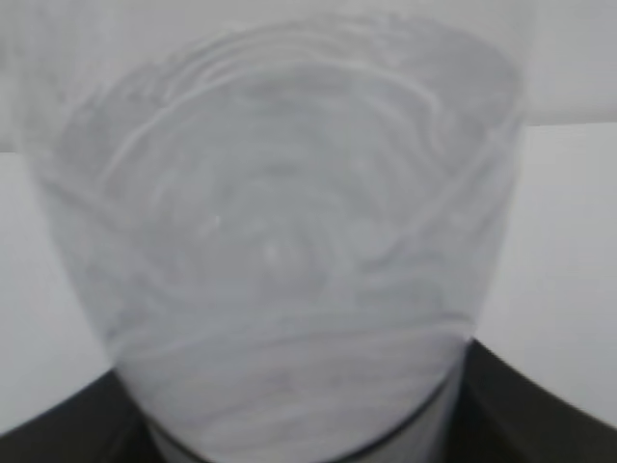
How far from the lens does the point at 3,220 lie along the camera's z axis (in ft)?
1.078

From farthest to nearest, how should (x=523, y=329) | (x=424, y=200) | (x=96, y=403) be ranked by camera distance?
(x=424, y=200) > (x=523, y=329) > (x=96, y=403)

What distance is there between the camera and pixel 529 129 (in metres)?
0.328

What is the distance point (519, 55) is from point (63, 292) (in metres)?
0.315

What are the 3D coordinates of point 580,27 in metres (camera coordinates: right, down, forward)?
(0.169, -0.117, 0.298)

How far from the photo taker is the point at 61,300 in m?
0.259

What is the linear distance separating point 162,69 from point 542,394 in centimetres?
30.7

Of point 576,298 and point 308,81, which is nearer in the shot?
point 576,298

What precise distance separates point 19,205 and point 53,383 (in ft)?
0.571

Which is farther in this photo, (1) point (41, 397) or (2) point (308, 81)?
(2) point (308, 81)

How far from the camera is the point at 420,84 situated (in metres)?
0.323

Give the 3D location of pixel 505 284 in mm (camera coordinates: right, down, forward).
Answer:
(93, 33, 226)

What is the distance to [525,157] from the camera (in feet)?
0.994

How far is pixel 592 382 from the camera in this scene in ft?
0.599

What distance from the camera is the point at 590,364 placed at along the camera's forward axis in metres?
0.189

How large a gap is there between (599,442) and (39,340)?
0.250 m

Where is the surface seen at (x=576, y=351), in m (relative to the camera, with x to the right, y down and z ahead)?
(0.108, 0.056, 0.194)

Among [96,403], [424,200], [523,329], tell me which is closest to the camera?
[96,403]

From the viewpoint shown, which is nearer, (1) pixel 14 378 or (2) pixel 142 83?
(1) pixel 14 378

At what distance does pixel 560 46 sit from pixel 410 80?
0.096 meters

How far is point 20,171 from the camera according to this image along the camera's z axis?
1.246ft

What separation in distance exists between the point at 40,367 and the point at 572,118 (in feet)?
1.187

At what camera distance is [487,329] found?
208mm
